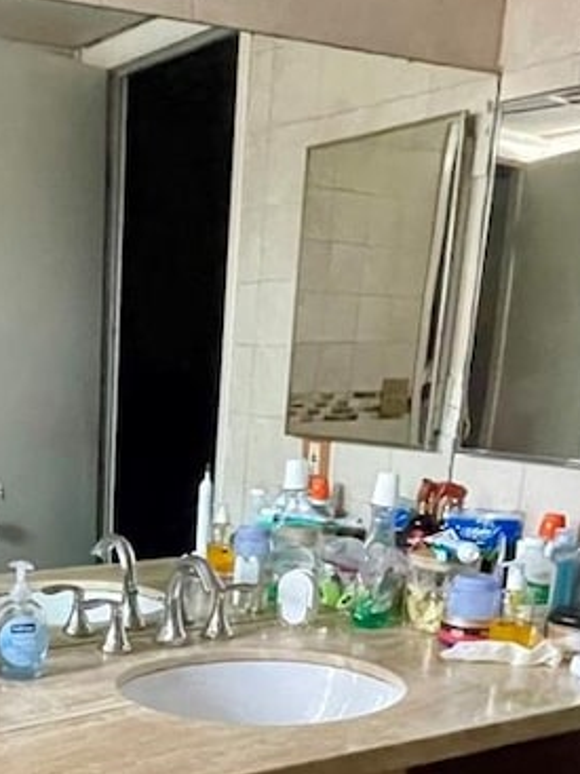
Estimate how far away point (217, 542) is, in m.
1.701
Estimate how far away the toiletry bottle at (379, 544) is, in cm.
171.5
